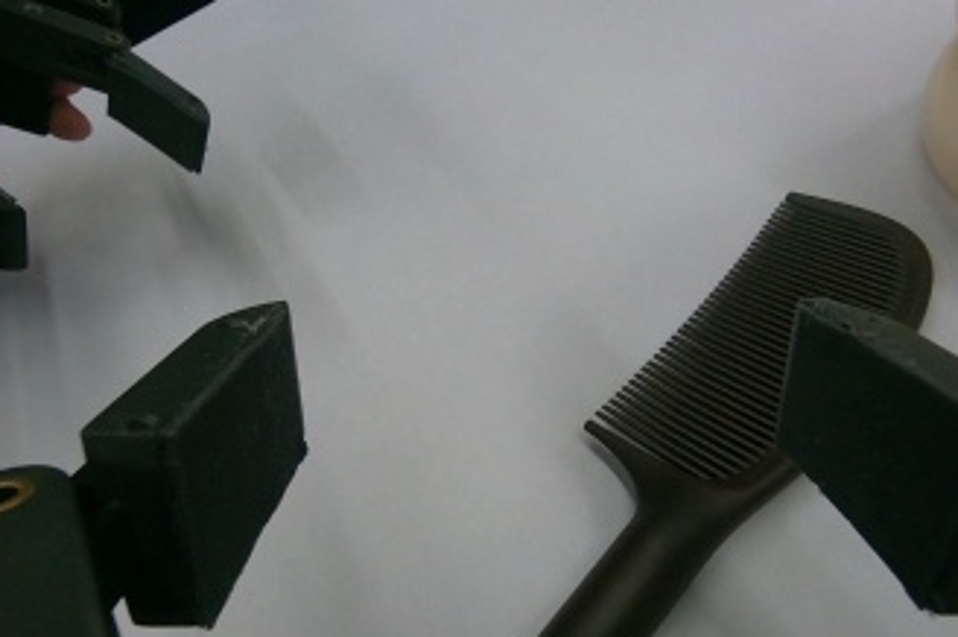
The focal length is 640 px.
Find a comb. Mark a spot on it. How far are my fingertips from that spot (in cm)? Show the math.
Where the fingertips would meet: pixel (545, 387), depth ≈ 11.2 cm
Comb: pixel (684, 428), depth ≈ 16.4 cm
Ahead = object depth - fingertip depth = 16.4 - 11.2 = 5.2 cm
Right of the fingertips ≈ 4.0 cm
Down from the fingertips ≈ 1.4 cm
Straight-line distance = √(ahead² + right² + down²) = √(5.2² + 4.0² + 1.4²) = 6.7 cm
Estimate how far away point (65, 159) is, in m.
0.338
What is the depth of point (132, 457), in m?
0.066
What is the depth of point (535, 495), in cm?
17.0
